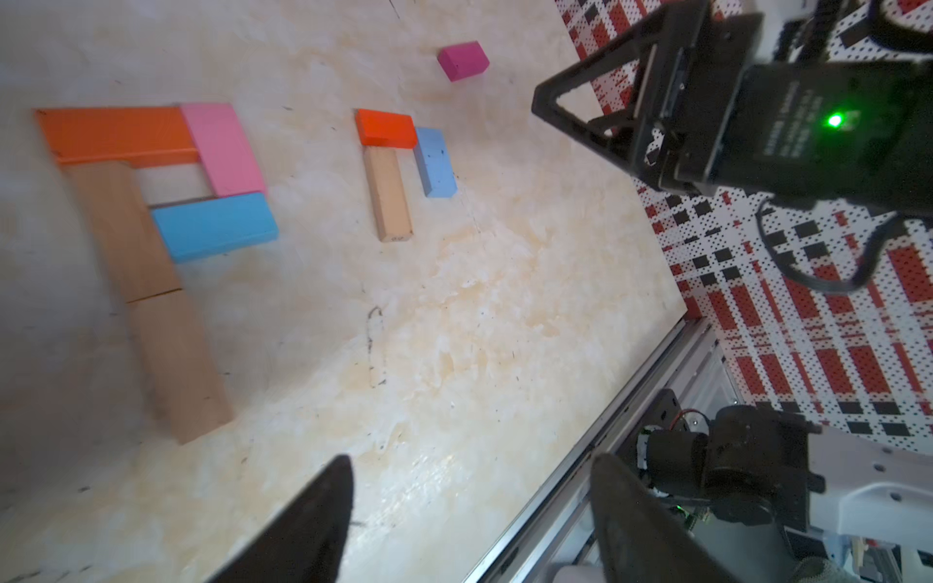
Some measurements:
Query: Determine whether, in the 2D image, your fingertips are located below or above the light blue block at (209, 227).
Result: below
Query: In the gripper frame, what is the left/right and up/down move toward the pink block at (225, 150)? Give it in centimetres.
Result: 15.9 centimetres to the left; 6.7 centimetres up
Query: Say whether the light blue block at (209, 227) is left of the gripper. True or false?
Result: true
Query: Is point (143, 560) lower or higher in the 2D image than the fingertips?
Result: lower
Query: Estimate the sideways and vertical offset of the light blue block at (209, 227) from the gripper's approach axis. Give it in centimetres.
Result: 15.9 centimetres to the left; 2.9 centimetres up
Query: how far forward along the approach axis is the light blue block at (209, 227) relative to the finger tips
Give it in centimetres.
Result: roughly 13.0 centimetres
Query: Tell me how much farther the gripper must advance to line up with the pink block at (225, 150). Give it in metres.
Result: roughly 0.164 metres
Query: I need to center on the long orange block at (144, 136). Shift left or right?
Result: left
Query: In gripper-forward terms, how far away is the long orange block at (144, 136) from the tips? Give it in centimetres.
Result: roughly 14.5 centimetres
